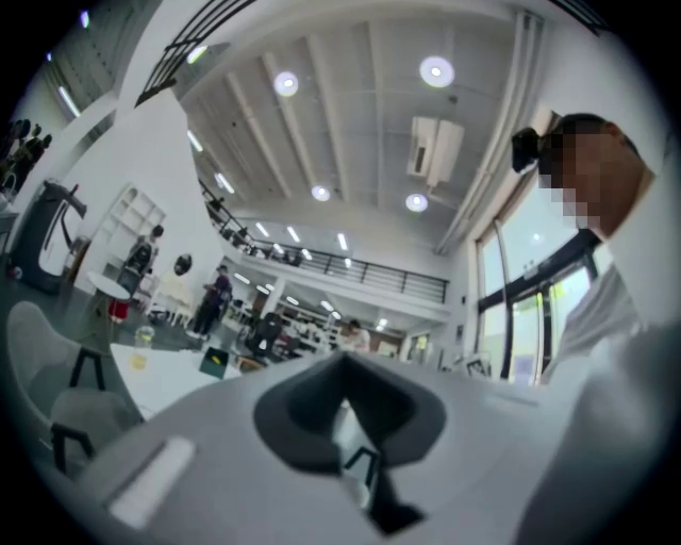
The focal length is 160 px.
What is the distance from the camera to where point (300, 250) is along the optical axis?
5.85 metres

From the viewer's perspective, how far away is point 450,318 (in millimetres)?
3461

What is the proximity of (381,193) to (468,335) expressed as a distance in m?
4.70

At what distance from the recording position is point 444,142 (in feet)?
7.40

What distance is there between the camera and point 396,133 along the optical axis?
318.3 cm

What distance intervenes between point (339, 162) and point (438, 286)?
484.5 cm

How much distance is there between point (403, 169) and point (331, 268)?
3.77 meters

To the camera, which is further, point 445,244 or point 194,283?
point 445,244

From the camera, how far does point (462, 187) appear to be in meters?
3.42

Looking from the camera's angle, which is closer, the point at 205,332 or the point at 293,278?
the point at 205,332

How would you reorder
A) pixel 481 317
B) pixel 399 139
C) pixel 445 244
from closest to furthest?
pixel 481 317 < pixel 399 139 < pixel 445 244

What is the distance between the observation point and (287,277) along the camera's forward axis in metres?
4.92

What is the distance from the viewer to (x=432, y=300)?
405.3cm

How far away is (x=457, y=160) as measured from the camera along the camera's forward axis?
9.519ft

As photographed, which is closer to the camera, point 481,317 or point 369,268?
point 481,317

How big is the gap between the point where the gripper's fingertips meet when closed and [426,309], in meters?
4.24

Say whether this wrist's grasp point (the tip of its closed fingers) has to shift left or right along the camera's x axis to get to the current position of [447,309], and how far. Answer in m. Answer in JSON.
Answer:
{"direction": "right", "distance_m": 2.656}

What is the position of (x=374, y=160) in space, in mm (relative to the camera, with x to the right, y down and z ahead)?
(997, -3417, 4188)

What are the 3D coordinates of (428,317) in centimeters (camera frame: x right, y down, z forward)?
(215.3, 110.1, 358.5)

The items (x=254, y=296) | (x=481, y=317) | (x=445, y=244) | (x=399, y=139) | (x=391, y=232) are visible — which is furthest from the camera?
(x=254, y=296)

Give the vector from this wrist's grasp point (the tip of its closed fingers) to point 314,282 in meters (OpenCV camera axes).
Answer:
(-0.790, 0.226, 4.550)

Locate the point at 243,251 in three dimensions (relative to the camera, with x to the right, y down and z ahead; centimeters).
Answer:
(-417.1, -91.7, 617.7)

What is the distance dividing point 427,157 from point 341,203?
3.83m

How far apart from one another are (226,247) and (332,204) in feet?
14.21

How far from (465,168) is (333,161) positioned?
3.99 meters

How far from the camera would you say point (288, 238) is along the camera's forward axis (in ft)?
28.87

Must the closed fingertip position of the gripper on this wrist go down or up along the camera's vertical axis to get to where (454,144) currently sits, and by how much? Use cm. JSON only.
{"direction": "up", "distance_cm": 257.2}
